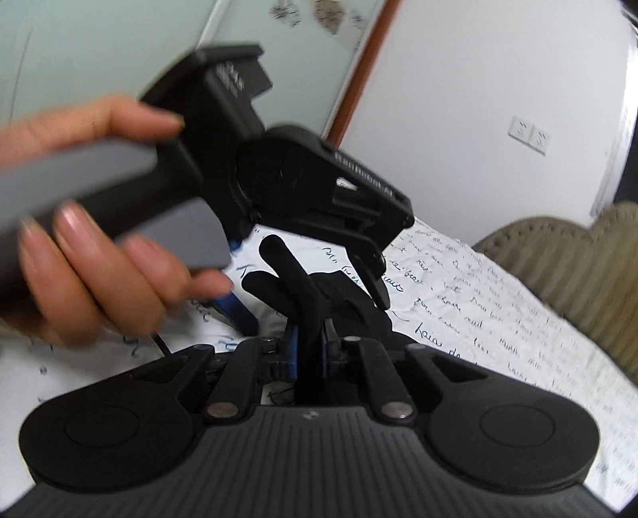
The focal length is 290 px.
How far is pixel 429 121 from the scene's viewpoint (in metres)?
1.11

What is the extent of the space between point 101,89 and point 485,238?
4.606 feet

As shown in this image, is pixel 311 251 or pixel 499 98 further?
pixel 499 98

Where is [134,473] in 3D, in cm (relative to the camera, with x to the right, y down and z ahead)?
(-3.0, 3.8, 3.2)

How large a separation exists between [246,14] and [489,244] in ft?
3.97

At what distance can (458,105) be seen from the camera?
3.371ft

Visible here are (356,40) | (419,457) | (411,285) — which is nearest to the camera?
(419,457)

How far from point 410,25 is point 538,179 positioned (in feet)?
3.05

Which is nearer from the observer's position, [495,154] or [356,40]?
[495,154]

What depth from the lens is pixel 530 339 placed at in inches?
19.34

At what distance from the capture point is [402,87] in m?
1.17

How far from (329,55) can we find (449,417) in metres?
1.36

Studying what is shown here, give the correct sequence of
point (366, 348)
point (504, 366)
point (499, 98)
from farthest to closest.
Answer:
point (499, 98), point (504, 366), point (366, 348)

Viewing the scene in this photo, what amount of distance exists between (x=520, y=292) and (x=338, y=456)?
936 mm

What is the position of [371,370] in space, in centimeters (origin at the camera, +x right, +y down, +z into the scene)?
(1.6, 3.2, 7.2)

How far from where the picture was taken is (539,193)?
879 millimetres

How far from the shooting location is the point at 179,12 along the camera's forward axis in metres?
0.61

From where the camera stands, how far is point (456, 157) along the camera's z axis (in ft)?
3.50

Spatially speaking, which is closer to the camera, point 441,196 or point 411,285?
point 411,285

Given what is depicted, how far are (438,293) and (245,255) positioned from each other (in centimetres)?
37.1

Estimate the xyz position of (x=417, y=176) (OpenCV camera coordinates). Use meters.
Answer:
(0.448, -0.310, 1.179)

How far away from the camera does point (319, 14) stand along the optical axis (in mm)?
917

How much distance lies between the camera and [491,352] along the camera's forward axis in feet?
1.31
